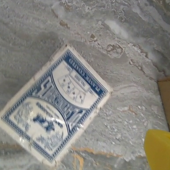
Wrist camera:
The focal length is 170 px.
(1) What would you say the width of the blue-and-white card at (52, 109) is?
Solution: Looks like 8.9 centimetres.
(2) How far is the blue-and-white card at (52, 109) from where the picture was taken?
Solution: It's roughly 14.6 centimetres from the lens.
